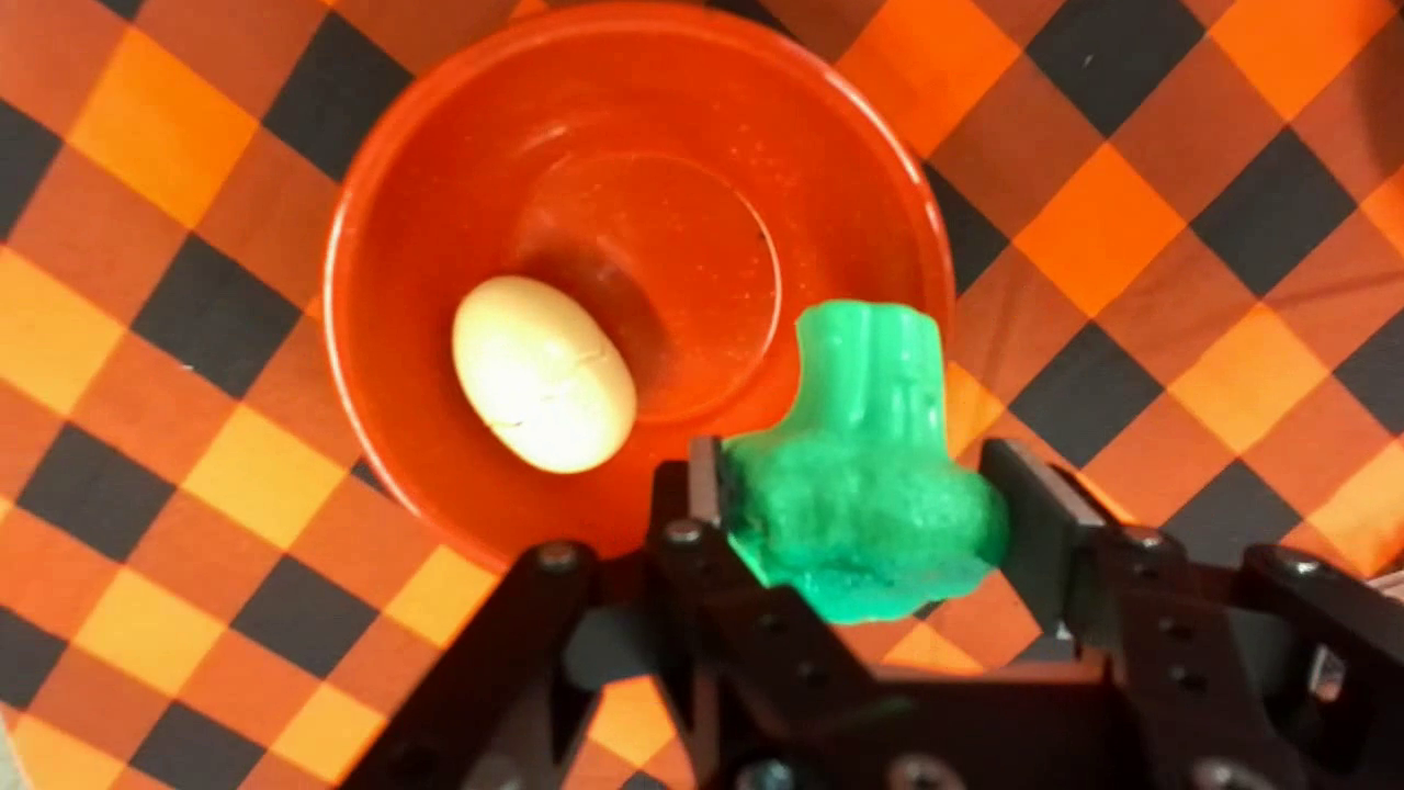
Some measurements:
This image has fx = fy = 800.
**What distance separates the green broccoli from the camera? In mm, please.**
Around 136mm.

**Find the orange bowl and give the pixel.**
(x=658, y=221)

